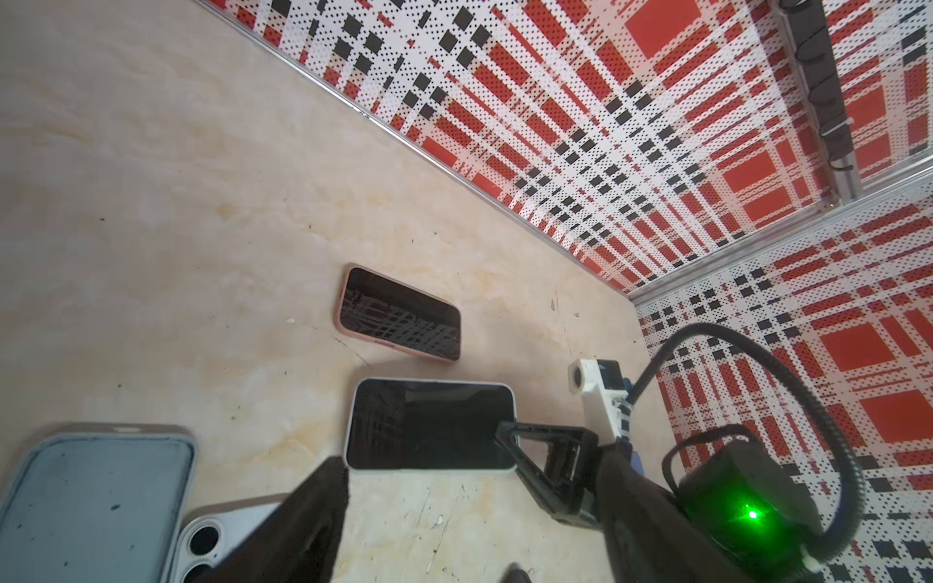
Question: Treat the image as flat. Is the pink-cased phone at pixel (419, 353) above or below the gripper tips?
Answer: Above.

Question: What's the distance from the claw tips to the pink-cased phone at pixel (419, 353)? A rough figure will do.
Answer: 28 cm.

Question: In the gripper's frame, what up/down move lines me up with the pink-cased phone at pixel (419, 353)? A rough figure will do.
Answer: Down by 14 cm.

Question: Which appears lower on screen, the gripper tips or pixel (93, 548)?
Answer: Pixel (93, 548).

